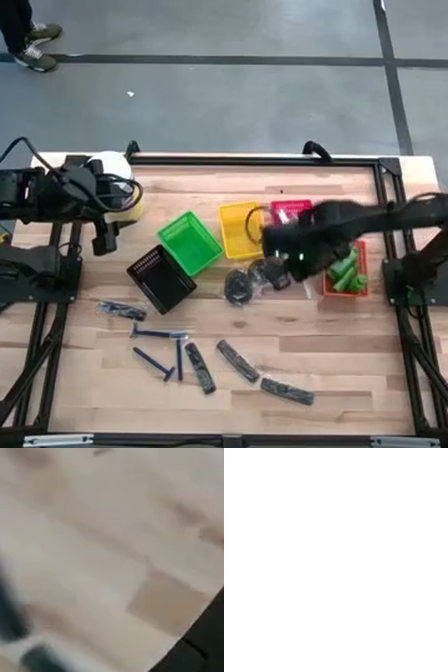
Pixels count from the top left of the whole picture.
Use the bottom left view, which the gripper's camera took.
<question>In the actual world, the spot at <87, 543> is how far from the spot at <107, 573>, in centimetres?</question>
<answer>2.3 centimetres</answer>
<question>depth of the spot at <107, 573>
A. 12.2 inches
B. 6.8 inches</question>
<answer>A. 12.2 inches</answer>
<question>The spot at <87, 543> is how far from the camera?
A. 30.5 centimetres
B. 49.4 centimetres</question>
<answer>A. 30.5 centimetres</answer>
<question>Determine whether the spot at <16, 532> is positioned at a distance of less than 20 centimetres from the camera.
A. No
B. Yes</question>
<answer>A. No</answer>
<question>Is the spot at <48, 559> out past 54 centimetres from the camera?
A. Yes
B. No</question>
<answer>B. No</answer>
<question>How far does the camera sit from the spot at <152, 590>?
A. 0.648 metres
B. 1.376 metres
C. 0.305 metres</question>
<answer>C. 0.305 metres</answer>
